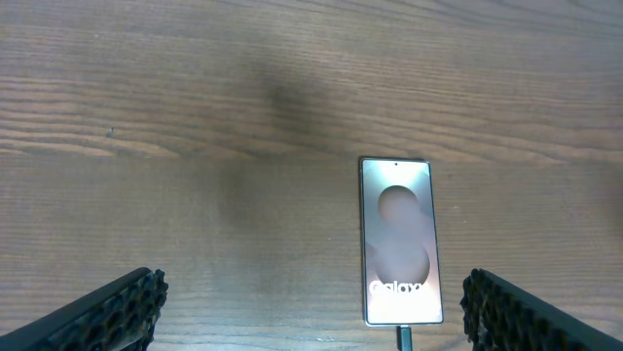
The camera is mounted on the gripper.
Prompt: The phone at x=399, y=239, left or right of the fingertips, and how much? Round it. Reply in plain English.
Response: Best guess: 3 in to the right.

Prompt: How much does the wrist need to advance for the fingertips to be even with the phone at x=399, y=239? Round it. Reply in plain English.
Response: About 7 in, forward only.

